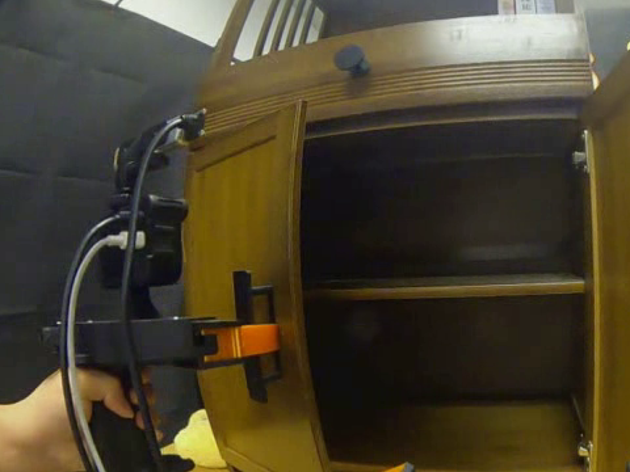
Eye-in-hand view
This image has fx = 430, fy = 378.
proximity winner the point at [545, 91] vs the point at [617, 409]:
The point at [617, 409].
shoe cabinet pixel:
[441, 260]
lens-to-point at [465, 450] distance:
19.9 inches.
